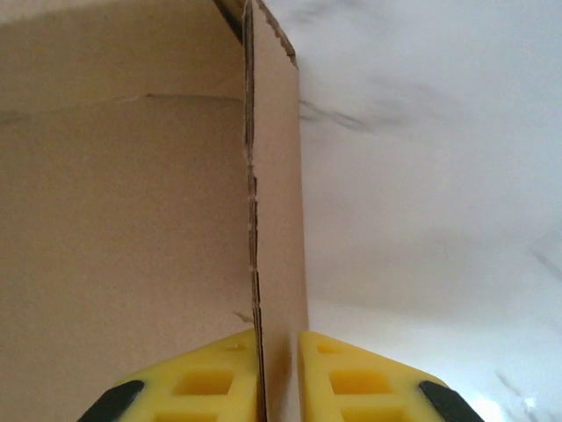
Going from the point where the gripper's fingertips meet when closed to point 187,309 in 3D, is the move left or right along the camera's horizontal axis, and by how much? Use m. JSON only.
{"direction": "left", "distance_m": 0.033}

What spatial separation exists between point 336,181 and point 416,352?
0.06 metres

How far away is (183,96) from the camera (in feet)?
0.37

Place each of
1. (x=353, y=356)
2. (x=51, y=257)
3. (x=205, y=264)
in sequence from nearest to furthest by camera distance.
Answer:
(x=353, y=356)
(x=205, y=264)
(x=51, y=257)

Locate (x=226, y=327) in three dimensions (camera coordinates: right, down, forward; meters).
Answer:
(-0.018, 0.038, 0.117)

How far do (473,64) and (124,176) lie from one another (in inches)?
4.52

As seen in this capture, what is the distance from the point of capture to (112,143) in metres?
0.12

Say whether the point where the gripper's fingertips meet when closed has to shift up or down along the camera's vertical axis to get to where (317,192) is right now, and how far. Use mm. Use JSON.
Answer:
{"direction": "up", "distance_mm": 43}

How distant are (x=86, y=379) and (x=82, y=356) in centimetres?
1.0

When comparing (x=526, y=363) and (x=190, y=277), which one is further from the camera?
(x=190, y=277)

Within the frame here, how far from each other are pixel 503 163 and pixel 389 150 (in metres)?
0.03

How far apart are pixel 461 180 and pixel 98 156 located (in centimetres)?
12.1

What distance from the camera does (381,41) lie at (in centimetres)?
9.6

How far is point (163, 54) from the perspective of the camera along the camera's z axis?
0.371 ft

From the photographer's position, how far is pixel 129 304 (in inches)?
5.06

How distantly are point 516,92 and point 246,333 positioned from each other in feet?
0.30

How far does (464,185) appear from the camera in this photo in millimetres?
94

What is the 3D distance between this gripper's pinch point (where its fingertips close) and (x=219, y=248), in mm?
38

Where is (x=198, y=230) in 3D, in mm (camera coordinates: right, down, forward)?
(-28, 6, 116)

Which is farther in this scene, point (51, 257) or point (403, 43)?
point (51, 257)

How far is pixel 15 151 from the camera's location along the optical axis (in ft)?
0.45

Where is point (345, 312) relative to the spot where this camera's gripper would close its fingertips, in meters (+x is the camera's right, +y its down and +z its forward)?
(0.020, -0.005, 0.015)

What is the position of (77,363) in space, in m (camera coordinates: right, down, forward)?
(-0.084, 0.062, 0.141)

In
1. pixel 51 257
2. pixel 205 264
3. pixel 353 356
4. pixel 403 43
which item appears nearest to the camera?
pixel 353 356

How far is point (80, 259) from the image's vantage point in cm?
13.3

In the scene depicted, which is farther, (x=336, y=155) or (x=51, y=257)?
(x=51, y=257)

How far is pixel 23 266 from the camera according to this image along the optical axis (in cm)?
14.2
